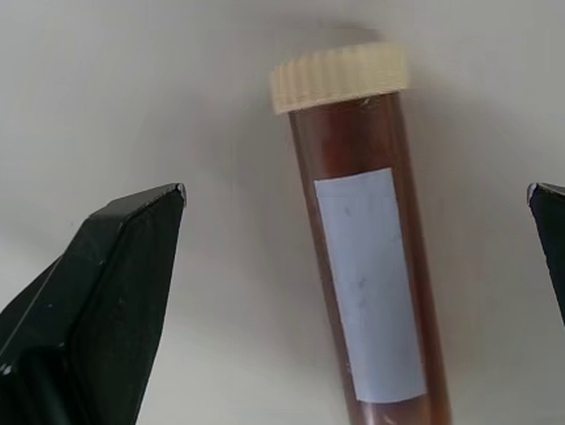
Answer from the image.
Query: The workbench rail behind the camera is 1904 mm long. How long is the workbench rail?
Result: The workbench rail is 1904 mm long.
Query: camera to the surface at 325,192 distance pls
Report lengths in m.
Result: 0.118 meters
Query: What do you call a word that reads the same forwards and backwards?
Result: A palindrome
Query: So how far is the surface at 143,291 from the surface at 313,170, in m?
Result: 0.052 meters
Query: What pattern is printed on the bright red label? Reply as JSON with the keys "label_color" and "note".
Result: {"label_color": "white", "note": "The label is not bright red; it is a plain, pale label with no printed pattern."}
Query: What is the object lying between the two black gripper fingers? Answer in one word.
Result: Tube
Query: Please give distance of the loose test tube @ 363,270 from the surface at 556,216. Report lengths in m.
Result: 0.043 meters
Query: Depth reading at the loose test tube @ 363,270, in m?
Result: 0.117 meters
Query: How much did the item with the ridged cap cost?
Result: Can't tell from the photo.
